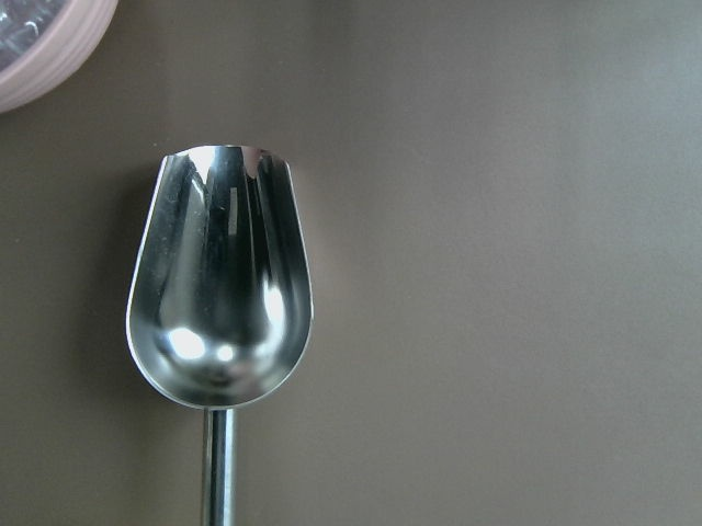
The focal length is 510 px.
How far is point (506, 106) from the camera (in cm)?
32.1
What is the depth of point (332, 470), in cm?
32.7
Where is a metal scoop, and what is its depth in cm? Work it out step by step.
Location: (221, 285)
Endpoints: (126, 313), (303, 353)
Apparent size = √((303 − 126)² + (353 − 313)²) = 181 px
Real size ≈ 9.8 cm
Depth = focal length × real size / apparent size = 510 × 9.8 / 181 = 27.6 cm
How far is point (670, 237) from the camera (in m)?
0.33
